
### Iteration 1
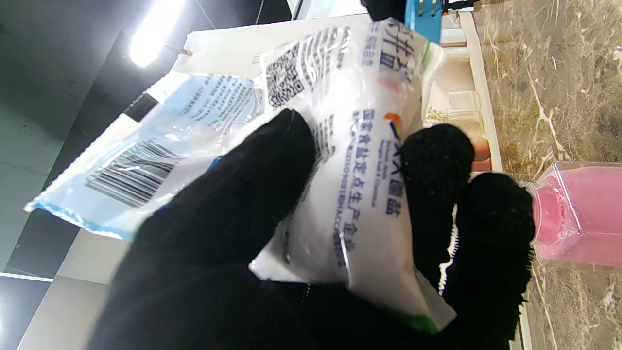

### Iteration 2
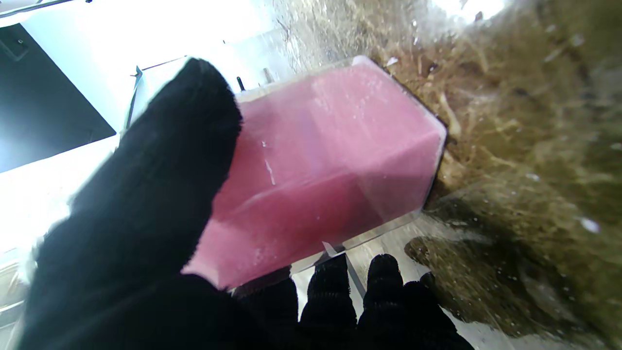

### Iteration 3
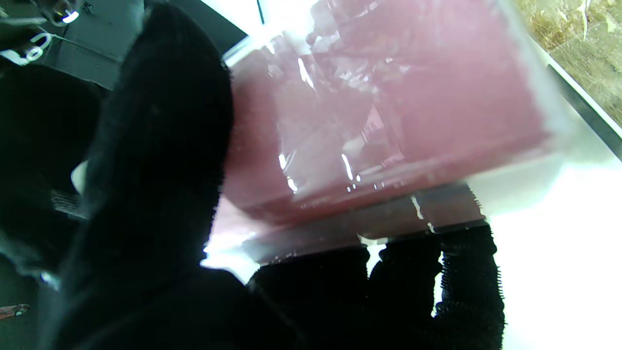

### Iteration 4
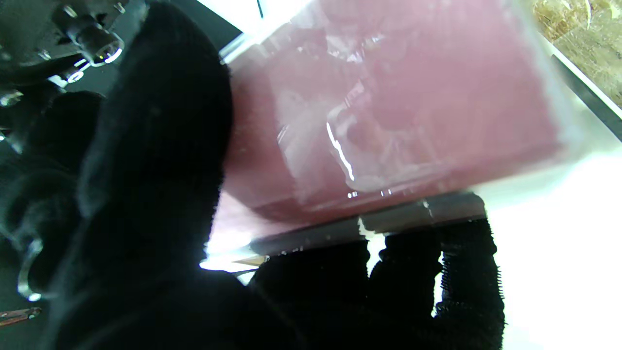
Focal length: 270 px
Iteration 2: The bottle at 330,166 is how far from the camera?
7.7 cm
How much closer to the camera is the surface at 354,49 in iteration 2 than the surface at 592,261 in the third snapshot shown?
27.2 cm
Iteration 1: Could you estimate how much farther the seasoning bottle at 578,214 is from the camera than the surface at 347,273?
8.8 cm
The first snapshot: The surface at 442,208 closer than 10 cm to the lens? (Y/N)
Y
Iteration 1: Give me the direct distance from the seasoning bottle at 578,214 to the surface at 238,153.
20.7 cm
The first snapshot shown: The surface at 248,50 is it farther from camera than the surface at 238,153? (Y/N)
Y
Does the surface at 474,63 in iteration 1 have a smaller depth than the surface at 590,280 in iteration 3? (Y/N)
N
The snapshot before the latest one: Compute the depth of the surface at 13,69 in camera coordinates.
13.9 cm
